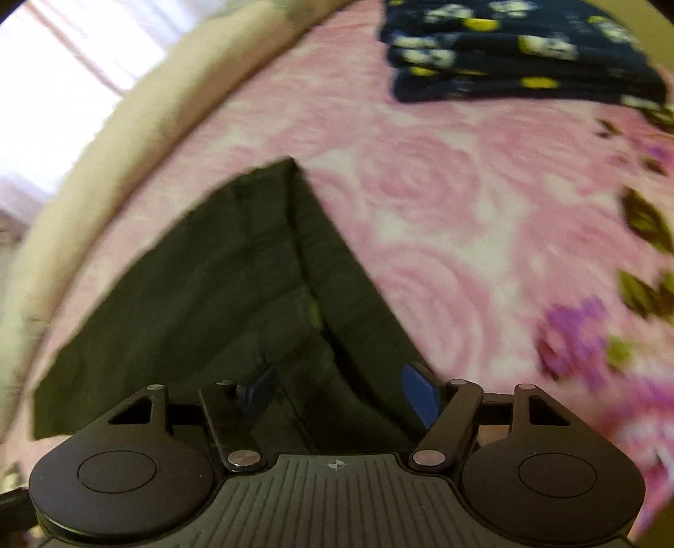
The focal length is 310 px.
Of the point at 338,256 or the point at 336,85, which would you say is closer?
the point at 338,256

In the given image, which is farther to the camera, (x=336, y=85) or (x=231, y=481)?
(x=336, y=85)

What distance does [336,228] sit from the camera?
9.64 inches

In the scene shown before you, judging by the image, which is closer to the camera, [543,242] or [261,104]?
[543,242]

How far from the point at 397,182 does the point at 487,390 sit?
0.17 meters

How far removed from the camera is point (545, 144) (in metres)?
0.18

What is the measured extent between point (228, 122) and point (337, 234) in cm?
35.7

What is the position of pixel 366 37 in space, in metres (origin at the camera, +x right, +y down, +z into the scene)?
(0.050, -0.398, 0.368)

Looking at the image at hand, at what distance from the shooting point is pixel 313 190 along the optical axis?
0.28 meters

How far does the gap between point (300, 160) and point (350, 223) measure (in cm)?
11.3

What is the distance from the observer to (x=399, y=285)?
20.2 cm

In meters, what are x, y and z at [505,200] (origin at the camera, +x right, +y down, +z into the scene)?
(0.119, -0.063, 0.188)

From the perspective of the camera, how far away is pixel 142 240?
16.16 inches

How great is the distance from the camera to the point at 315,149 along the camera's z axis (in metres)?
0.30

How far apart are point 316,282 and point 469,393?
5.91 inches

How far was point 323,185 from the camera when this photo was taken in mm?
272

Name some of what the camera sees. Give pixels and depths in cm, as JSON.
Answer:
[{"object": "bedspread", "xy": [443, 211], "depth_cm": 20.7}]

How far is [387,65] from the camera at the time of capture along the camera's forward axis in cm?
31.2
